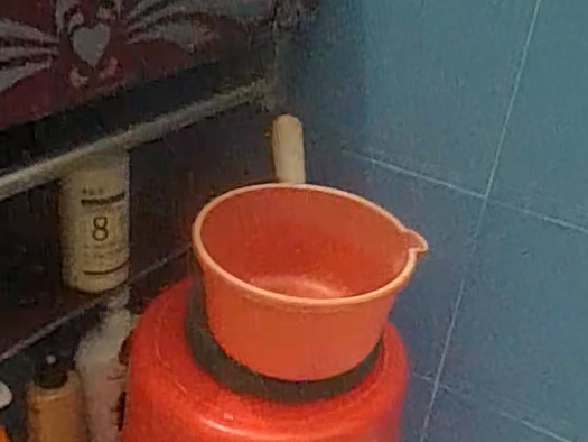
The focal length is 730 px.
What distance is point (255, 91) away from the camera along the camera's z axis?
0.75 m

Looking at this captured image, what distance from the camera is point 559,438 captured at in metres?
0.85

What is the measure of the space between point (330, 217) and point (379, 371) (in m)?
0.16

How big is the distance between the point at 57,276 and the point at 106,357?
14.9 centimetres

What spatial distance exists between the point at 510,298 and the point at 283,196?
1.064 feet

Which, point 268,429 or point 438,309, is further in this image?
point 438,309

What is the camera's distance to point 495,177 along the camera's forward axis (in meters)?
0.79

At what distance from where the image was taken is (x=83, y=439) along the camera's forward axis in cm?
89.5

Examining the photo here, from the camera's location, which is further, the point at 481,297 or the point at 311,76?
the point at 481,297

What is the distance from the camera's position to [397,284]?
58.9 centimetres

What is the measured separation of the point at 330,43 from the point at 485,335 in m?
0.40

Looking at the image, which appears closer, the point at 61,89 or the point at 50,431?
the point at 61,89

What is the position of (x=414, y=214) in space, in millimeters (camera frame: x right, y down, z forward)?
(145, -7, 876)

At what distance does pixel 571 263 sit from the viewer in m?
0.81

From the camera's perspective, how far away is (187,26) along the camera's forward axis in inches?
24.11

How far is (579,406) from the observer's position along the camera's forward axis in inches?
33.09

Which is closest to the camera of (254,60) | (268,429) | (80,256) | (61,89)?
(61,89)

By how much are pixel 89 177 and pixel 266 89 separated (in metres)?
0.20

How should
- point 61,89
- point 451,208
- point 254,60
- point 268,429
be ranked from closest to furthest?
point 61,89 < point 268,429 < point 254,60 < point 451,208

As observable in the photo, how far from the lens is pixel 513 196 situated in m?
0.79

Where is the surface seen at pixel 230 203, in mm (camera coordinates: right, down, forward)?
(-60, -16, 694)

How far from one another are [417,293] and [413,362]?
91 millimetres

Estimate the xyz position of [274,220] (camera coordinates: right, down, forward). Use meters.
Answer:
(-0.018, 0.000, 0.718)
